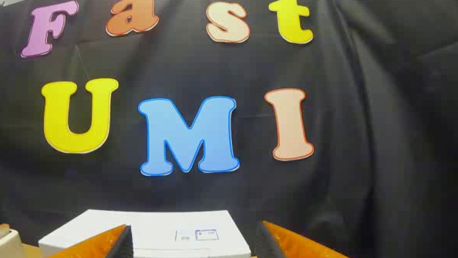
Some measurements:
Of the point at (220,241) and the point at (65,111), which one is farther from the camera?
the point at (65,111)
how far is the point at (290,58) from the point at (315,49) in real life
Use mm. A rough figure will do.
139 mm
Find the real distance, not the image one, between the point at (248,48) and the point at (220,241). Use mm. A rough figure will do.
825 mm
In three-dimensional space, how far apart are the point at (29,122) and the point at (65,111) (mm)? A rough figure will do.
181 mm
